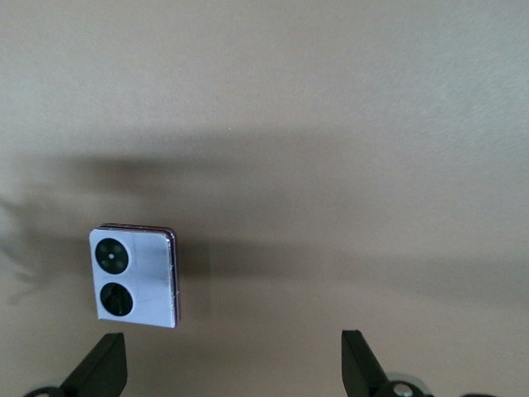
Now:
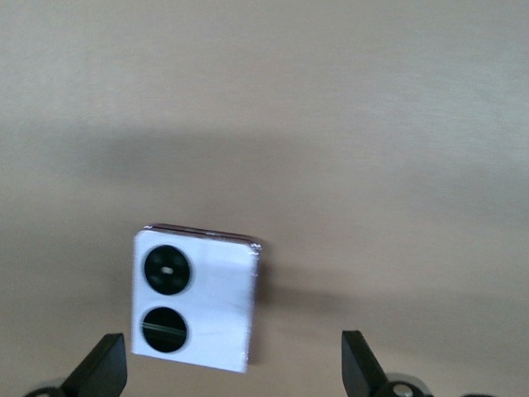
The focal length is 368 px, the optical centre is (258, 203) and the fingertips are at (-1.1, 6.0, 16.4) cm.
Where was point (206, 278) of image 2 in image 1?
[138, 260]
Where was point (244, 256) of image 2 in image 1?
[162, 243]
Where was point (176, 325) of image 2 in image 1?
[123, 295]
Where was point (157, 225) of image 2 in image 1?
[104, 224]
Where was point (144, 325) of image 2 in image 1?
[102, 297]
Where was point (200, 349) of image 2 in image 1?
[141, 312]
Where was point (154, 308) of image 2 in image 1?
[106, 284]
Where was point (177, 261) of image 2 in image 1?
[117, 249]
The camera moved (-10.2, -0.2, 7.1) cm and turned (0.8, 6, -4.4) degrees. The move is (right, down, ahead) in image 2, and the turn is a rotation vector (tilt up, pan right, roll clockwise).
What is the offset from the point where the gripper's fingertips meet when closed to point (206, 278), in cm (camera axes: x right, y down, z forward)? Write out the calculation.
Match in image 1: (138, 260)
Lens distortion: small
With the camera's turn undone = (138, 260) rotated by (-0.8, -6, 4.4) degrees = (89, 256)
Shift in x = 89 - 206 = -117 px
Pixels from centre = 89 - 258 = -169 px
Depth = (focal length * move right - pixels from centre * move ahead) / shift = (368 * (-10.2) - (-169) * 7.1) / (-117) = (-3753.6 - (-1199.9)) / (-117) = -2553.7 / (-117) = 21.8 cm
Right of the camera = (x - centre x) * depth / focal length = (206 - 258) * 21.8 / 368 = -3.1 cm
Down from the camera = (y - centre y) * depth / focal length = (278 - 203) * 21.8 / 368 = 4.4 cm
From the fingertips = (right, down, depth) - fingertips = (-3.1, 4.4, 21.8) - (-1.1, 6.0, 16.4) = (-2.0, -1.6, 5.4) cm
Would closing now pinch that exact spot? no
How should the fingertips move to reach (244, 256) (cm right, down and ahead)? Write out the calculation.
Match in image 1: (162, 243)
Lens distortion: small
With the camera's turn undone = (162, 243) rotated by (-0.8, -6, 4.4) degrees = (116, 240)
Shift in x = 116 - 244 = -128 px
Pixels from centre = 116 - 258 = -142 px
Depth = (focal length * move right - pixels from centre * move ahead) / shift = (368 * (-10.2) - (-142) * 7.1) / (-128) = (-3753.6 - (-1008.2)) / (-128) = -2745.4 / (-128) = 21.4 cm
Right of the camera = (x - centre x) * depth / focal length = (244 - 258) * 21.4 / 368 = -0.8 cm
Down from the camera = (y - centre y) * depth / focal length = (256 - 203) * 21.4 / 368 = 3.1 cm
From the fingertips = (right, down, depth) - fingertips = (-0.8, 3.1, 21.4) - (-1.1, 6.0, 16.4) = (0.3, -2.9, 5.0) cm
Would closing now pinch that exact spot? no
